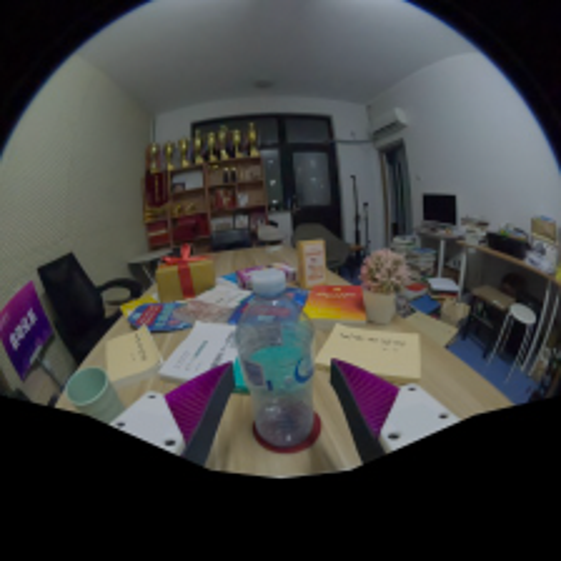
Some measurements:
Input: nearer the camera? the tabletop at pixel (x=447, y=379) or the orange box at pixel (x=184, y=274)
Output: That would be the tabletop.
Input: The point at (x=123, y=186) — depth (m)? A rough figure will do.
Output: Estimated at 2.01 metres.
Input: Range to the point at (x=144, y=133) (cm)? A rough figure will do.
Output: I'd say 223 centimetres.
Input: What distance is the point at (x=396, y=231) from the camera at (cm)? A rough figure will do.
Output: About 352 centimetres.
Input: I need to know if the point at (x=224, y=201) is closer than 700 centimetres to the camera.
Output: yes
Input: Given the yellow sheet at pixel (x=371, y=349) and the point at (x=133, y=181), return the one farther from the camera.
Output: It's the point at (x=133, y=181).
